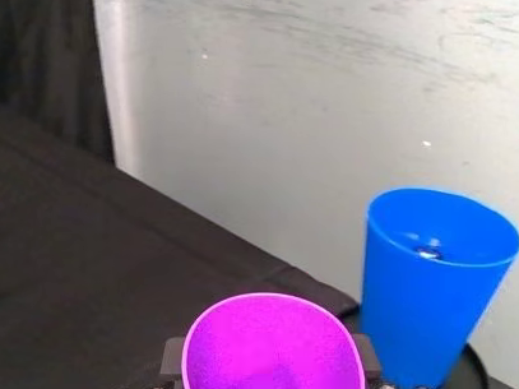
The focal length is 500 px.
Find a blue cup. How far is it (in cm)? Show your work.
Pixel: (434, 278)
Opposite edges: (364, 253), (480, 318)
Span in the image = sqrt((480 - 364)**2 + (318 - 253)**2) = 133 px
Real span ~ 5.3 cm
Distance = focal length * real span / span in the image = 500 * 5.3 / 133 = 19.9 cm
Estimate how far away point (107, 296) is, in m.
0.420
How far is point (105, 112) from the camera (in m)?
0.985
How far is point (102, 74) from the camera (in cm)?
95.6
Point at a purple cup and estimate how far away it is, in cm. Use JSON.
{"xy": [269, 383], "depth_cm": 17.1}
